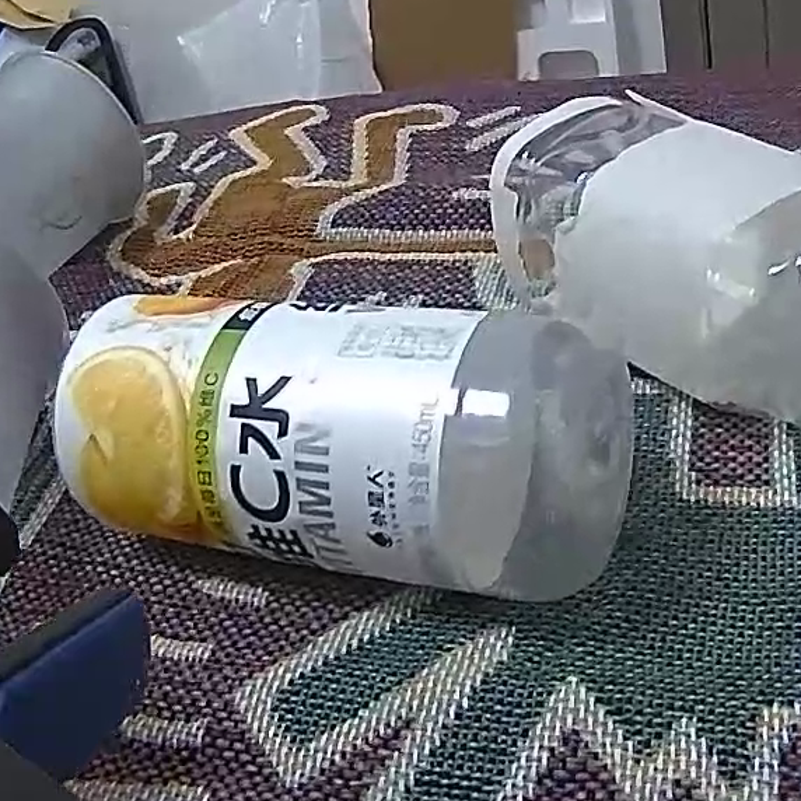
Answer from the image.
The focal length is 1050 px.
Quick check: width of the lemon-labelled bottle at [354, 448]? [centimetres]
approximately 6 cm
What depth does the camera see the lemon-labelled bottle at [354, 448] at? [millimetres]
approximately 204 mm
